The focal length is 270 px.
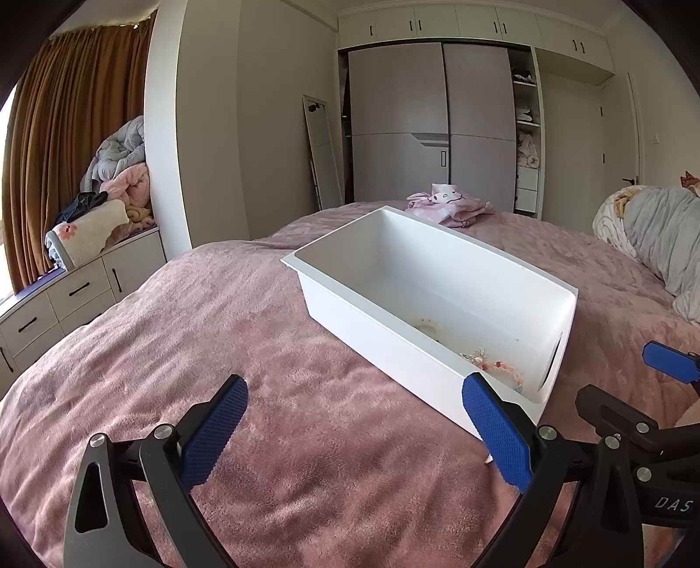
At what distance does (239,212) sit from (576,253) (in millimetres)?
1558

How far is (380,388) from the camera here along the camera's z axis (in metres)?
0.272

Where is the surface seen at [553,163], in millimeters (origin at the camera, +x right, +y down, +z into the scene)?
(1873, -1285, 1733)

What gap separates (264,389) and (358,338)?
0.116 m

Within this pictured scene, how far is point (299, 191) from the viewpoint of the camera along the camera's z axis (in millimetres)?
1898

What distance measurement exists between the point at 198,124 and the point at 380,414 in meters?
1.345

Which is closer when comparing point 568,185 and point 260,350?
point 260,350

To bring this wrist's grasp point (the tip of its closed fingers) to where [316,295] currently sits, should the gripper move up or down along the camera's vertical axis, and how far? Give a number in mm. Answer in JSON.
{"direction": "up", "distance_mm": 40}

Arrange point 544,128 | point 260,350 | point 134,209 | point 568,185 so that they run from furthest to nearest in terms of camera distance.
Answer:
point 568,185
point 544,128
point 134,209
point 260,350

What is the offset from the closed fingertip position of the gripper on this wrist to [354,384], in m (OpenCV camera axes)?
(0.002, 0.055, 0.148)

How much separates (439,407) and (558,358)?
0.120 metres

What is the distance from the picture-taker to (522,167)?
1.771 meters

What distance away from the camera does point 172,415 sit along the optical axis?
217 mm

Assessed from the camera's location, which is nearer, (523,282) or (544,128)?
(523,282)

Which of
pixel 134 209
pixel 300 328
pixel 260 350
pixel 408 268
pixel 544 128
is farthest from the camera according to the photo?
pixel 544 128

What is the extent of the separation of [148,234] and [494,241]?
5.129ft

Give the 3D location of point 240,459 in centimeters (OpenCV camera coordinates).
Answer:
(-9.8, 13.9, 19.0)

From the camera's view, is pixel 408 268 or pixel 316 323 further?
pixel 408 268

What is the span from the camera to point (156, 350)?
29.7cm

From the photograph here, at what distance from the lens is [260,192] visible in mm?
1533

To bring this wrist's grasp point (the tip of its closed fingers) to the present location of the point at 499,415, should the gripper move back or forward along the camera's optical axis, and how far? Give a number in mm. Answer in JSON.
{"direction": "back", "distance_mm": 58}

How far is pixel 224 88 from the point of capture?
92.0cm

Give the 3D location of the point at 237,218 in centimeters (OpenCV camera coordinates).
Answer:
(-61.1, -43.4, 128.2)

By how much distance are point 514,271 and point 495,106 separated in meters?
2.303

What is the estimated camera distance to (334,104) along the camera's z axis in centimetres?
202.6

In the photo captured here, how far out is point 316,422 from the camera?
0.232 m

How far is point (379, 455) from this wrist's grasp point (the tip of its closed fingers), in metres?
0.122
